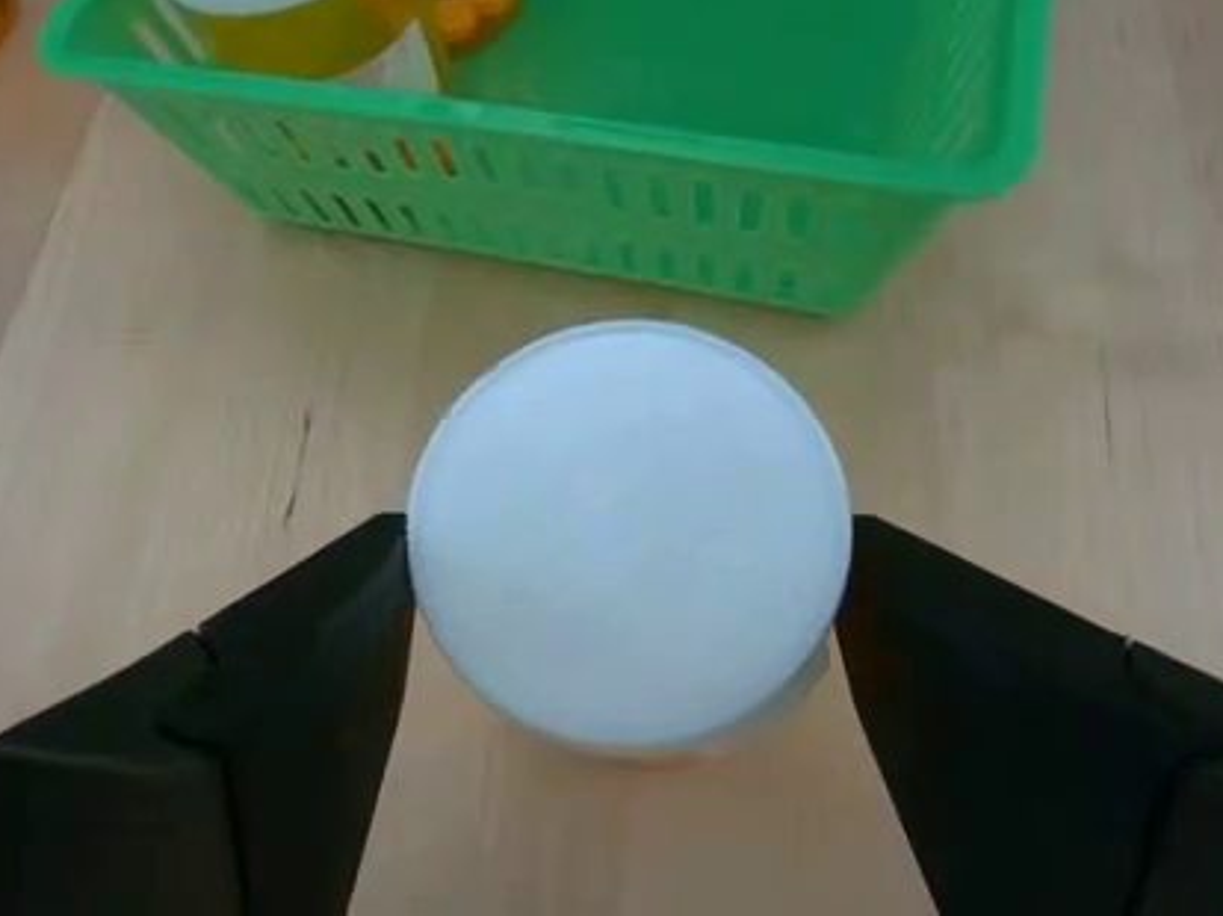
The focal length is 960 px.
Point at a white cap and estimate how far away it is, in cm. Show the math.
Location: (453, 548)
Edges: (409, 536), (849, 536)
Size in pixels = 849 - 409 = 440 px
Real size: about 4.4 cm
Distance = focal length * real size / size in pixels = 960 * 4.4 / 440 = 9.6 cm
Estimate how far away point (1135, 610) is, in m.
0.146
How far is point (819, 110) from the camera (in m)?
0.196
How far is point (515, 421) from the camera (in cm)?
10.2
